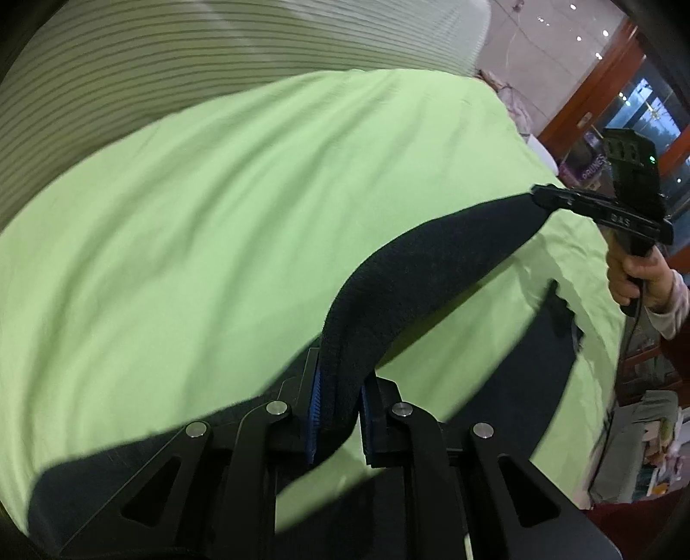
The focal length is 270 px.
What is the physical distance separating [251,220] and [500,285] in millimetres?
258

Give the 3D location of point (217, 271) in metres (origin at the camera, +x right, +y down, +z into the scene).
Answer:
(-0.089, -0.012, 0.178)

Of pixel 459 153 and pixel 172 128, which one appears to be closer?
pixel 172 128

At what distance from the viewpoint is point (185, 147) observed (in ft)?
0.597

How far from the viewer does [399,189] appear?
10.29 inches

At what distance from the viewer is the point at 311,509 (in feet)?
0.456

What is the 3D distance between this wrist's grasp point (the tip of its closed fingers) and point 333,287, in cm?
8.2

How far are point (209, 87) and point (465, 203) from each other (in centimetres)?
32.4

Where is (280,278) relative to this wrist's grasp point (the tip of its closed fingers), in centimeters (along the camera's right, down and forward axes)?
(-4.5, -4.2, 6.4)

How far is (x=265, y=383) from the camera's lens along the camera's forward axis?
6.56 inches

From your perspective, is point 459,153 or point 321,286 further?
point 459,153

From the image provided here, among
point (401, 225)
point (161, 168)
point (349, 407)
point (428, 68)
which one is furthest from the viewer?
point (428, 68)

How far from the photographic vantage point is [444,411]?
7.56 inches

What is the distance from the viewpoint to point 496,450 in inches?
2.20

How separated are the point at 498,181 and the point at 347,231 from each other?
0.289 m

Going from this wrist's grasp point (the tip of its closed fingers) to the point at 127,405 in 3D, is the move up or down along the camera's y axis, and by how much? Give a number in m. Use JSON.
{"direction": "down", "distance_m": 0.044}

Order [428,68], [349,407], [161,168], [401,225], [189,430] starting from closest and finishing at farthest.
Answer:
[189,430]
[349,407]
[161,168]
[401,225]
[428,68]

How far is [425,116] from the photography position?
33.5cm

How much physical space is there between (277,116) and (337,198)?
0.117 m

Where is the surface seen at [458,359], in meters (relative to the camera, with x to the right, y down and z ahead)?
(0.102, 0.063, 0.213)

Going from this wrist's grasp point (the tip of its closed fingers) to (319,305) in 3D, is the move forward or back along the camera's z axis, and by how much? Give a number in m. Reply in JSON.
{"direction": "forward", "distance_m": 0.066}

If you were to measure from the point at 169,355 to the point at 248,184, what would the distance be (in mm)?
149

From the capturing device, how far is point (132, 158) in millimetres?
157

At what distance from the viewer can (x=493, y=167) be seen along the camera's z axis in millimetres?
352

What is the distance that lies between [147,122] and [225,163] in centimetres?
10.8

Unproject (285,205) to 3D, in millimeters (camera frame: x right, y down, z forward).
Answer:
(-47, -69, 214)
